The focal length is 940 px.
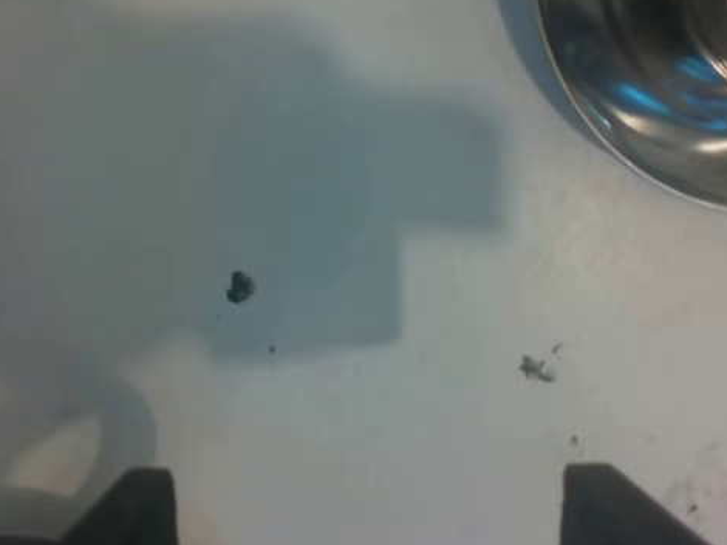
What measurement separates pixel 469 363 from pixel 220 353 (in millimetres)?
47

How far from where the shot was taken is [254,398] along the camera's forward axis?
17.9 cm

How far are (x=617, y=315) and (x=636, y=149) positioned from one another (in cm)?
3.2

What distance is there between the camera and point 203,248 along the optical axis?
0.17 m

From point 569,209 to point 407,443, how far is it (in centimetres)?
5.5

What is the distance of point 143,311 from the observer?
17.1 centimetres

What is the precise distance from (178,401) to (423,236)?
0.06m

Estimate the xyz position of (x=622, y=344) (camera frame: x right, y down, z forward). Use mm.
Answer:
(49, 14, 181)

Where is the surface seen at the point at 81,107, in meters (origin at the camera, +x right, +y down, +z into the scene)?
(-0.048, -0.028, 0.158)

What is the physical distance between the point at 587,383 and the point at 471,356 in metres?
0.02

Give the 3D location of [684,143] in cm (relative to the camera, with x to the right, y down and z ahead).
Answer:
(5.6, -2.3, 16.7)

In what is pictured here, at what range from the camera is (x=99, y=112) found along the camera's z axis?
0.519ft

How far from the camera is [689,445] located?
18.9cm

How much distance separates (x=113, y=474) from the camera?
0.18 m

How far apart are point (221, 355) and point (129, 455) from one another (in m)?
0.03

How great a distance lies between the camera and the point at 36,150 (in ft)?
0.52

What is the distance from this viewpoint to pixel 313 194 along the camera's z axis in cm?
16.6

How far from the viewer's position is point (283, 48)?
0.516ft
